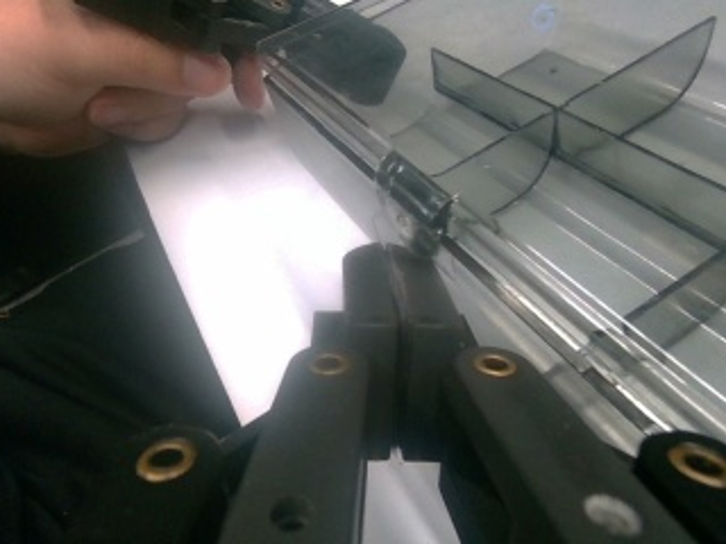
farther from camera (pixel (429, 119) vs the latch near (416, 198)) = pixel (429, 119)
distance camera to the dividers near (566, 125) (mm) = 150
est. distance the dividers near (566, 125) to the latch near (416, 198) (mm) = 78
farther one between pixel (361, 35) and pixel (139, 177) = pixel (139, 177)
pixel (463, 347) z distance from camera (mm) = 80
